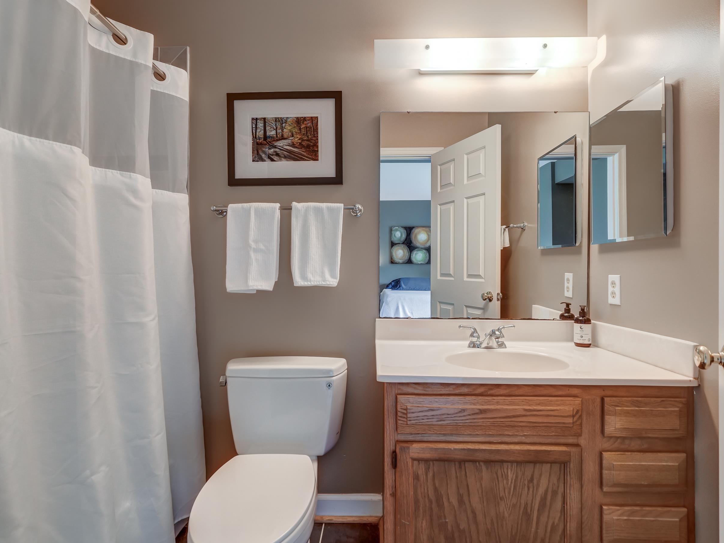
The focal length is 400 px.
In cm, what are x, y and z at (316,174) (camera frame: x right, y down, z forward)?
(-19, -39, 161)

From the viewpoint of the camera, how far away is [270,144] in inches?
63.3

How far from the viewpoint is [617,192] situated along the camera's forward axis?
1.37 metres

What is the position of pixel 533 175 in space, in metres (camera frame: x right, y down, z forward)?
(0.67, -0.37, 1.59)

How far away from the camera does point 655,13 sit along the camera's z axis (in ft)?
4.07

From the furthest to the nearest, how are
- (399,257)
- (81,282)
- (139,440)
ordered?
1. (399,257)
2. (139,440)
3. (81,282)

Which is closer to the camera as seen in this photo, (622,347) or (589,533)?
(589,533)

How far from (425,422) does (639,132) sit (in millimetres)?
1100

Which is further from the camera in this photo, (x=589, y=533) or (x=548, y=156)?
(x=548, y=156)

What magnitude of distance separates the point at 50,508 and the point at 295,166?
1.28 meters

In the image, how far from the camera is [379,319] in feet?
5.25

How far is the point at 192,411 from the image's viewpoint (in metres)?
1.52

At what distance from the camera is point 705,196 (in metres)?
1.06

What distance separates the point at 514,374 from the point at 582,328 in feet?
1.83

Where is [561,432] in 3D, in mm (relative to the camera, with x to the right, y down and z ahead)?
(534, 432, 1091)

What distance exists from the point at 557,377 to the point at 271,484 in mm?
881

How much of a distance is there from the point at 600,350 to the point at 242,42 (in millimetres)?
1792

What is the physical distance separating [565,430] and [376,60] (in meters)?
1.37

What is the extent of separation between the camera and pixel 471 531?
43.0 inches

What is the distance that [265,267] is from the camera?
1512mm

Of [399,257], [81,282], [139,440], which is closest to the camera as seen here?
[81,282]

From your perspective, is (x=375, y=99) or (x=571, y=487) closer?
(x=571, y=487)

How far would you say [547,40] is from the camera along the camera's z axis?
4.84ft
